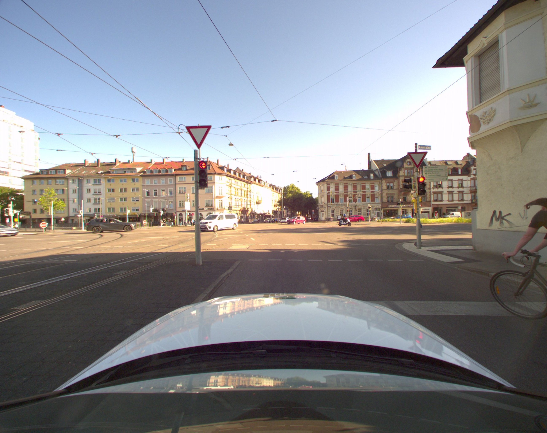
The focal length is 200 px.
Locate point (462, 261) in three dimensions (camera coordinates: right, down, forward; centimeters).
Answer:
(586, 143, 649)

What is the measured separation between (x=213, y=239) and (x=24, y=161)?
11572 centimetres

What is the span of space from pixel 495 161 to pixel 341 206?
5160 cm

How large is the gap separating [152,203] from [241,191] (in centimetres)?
2639

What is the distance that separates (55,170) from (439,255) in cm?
8826

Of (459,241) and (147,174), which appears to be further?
(147,174)

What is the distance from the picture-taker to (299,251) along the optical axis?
28.0 feet

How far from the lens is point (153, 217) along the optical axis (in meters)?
58.4

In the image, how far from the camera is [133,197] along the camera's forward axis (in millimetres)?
58534

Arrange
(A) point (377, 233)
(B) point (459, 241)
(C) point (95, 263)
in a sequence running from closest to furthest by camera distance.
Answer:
(C) point (95, 263), (B) point (459, 241), (A) point (377, 233)

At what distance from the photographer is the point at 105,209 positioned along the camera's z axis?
192ft

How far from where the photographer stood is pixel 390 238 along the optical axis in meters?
13.1

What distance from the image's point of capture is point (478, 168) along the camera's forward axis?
24.5 feet

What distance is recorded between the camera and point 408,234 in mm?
14731

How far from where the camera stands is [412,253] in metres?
8.09

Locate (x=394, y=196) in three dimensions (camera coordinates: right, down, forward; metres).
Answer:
(32.78, -5.20, 57.43)

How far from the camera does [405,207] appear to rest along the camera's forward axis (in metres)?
55.1

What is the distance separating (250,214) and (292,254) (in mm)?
69056

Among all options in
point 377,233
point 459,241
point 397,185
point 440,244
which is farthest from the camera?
point 397,185

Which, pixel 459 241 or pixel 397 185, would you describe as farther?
pixel 397 185

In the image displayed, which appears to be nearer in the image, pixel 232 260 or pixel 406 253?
pixel 232 260

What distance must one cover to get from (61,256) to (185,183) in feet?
177

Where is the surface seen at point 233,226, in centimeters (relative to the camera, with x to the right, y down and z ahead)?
(-517, 127, 2389)
